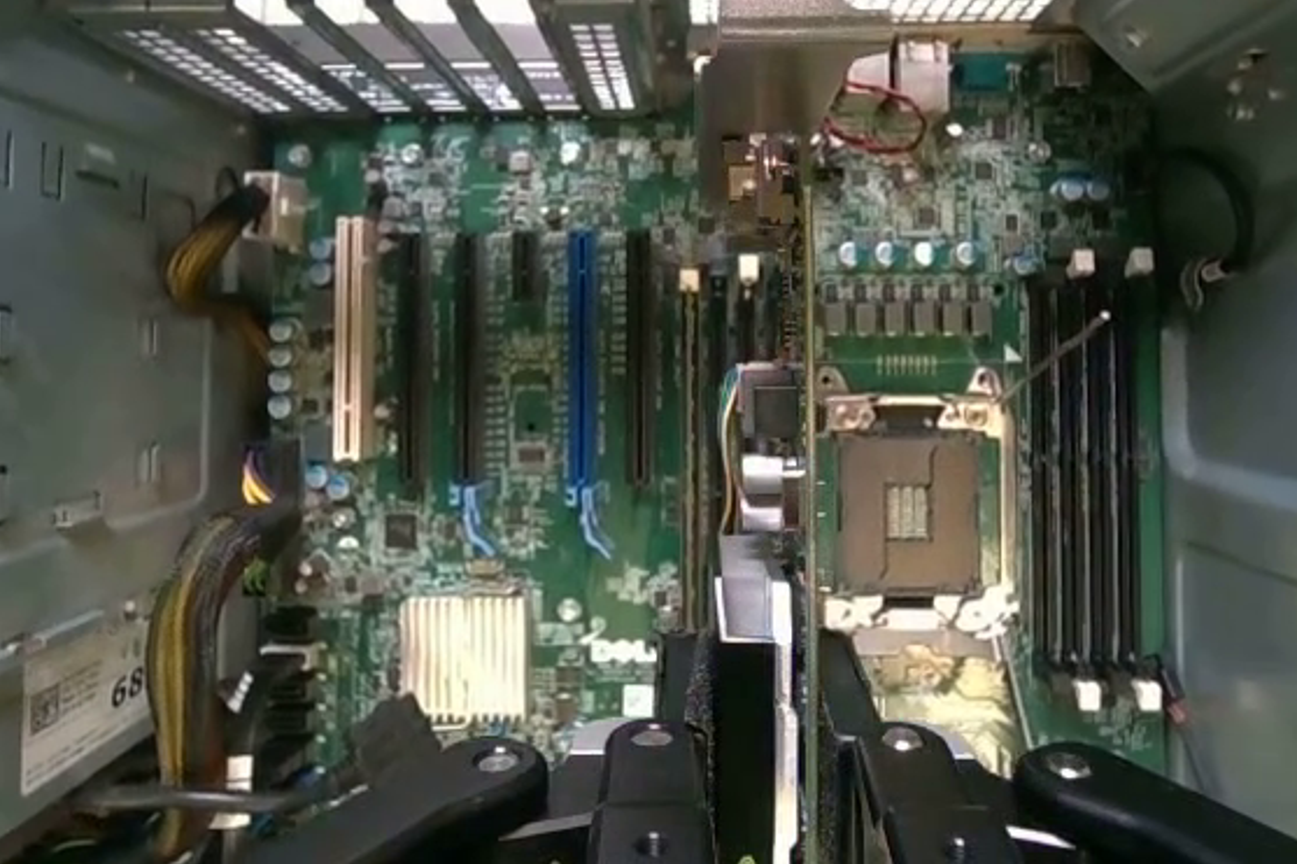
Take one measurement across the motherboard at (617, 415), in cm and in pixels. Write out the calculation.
True size ≈ 31.9 cm
Opposite edges: (271, 419), (1156, 409)
Apparent size = √((1156 - 271)² + (419 - 409)²) = 885 px
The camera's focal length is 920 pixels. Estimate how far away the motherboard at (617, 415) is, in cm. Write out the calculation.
Depth = focal length × true size / apparent size = 920 × 31.9 / 885 = 33.2 cm
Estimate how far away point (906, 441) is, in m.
0.326
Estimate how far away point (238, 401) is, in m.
0.326
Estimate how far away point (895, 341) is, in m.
0.330
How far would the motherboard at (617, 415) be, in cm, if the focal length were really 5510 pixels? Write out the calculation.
Depth = focal length × true size / apparent size = 5510 × 31.9 / 885 = 198.6 cm
